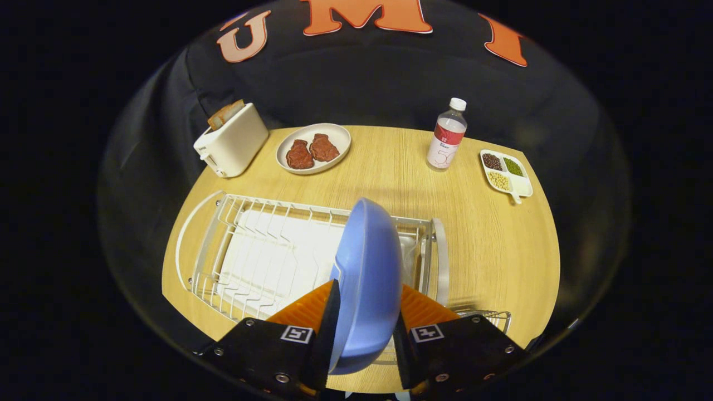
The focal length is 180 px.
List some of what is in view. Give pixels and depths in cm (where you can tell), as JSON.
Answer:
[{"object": "white wire dish rack", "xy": [262, 250]}, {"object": "wooden table", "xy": [490, 245], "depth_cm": 27.6}, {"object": "water bottle", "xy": [447, 135]}, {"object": "white toaster", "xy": [231, 140], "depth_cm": 33.4}, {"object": "wire basket", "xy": [493, 317]}, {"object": "light blue plate", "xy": [369, 267]}]

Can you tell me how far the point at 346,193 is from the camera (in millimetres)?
359

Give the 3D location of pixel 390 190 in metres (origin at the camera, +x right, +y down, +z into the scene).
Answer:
(0.055, -0.038, 0.356)

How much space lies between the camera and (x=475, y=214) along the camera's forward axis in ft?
1.028

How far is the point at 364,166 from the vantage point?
0.395 metres

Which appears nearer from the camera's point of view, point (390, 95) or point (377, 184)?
point (377, 184)

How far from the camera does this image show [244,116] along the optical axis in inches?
13.90

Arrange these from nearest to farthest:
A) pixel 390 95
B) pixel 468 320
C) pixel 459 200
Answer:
pixel 468 320 < pixel 459 200 < pixel 390 95

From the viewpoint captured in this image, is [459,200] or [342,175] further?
[342,175]

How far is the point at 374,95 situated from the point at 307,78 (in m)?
0.218

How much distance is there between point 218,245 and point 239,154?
0.264 meters

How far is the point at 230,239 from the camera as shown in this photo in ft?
1.003

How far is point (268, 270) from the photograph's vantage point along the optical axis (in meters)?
0.273

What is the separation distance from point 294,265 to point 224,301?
0.205 m

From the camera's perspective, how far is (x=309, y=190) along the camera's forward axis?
1.210 feet

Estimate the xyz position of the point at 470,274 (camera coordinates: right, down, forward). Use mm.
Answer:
(186, 132, 254)

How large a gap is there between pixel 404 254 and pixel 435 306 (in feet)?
0.611

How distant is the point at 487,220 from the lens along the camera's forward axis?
303 mm
